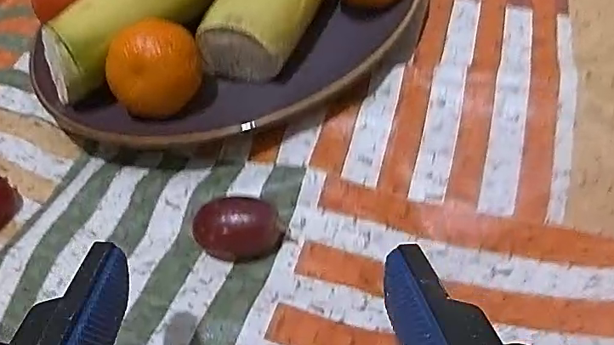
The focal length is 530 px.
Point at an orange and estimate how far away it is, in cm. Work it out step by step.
Position in the image: (151, 69)
Opposite edges: (143, 19), (163, 118)
Size in the image = √((163 − 143)² + (118 − 19)²) = 101 px
Physical size ≈ 3.9 cm
Depth = focal length × physical size ÷ size in the image = 530 × 3.9 ÷ 101 = 20.5 cm
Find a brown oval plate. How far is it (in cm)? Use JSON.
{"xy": [345, 42], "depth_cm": 20.6}
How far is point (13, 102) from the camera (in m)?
0.25
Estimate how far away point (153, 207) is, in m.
0.19
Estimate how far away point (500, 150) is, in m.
0.17
